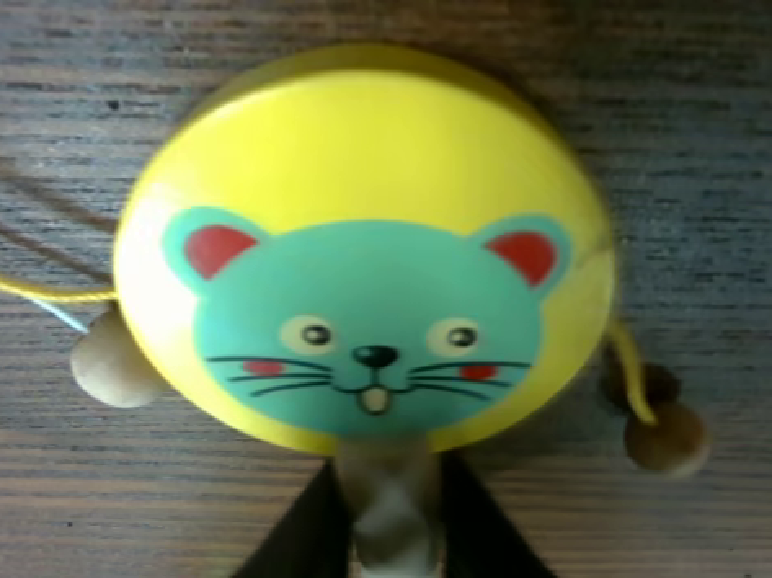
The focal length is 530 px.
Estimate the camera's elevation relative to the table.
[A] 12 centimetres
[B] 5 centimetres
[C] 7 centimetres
B
